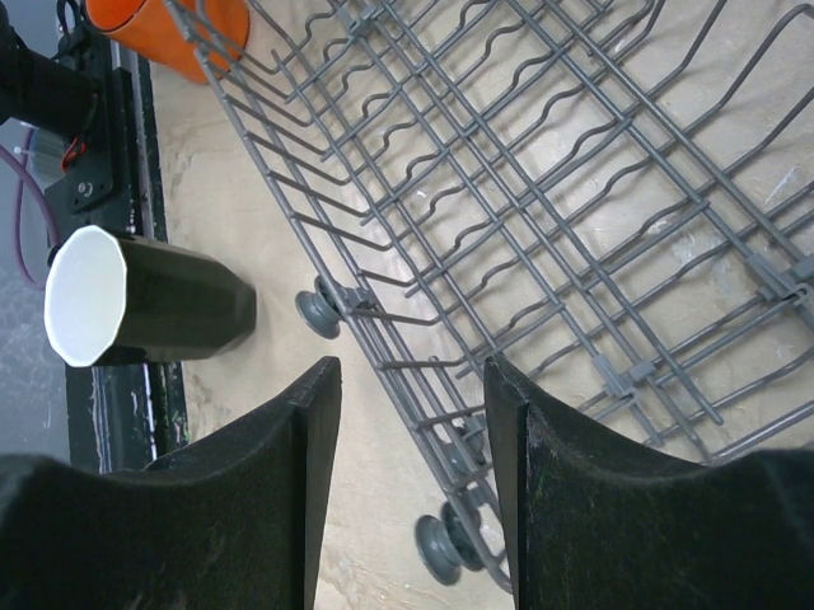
Can you tell how far the dish rack is from the camera in millimeters?
=> about 286 millimeters
In this image, is the black mug narrower than 100 millimeters? True or false?
=> true
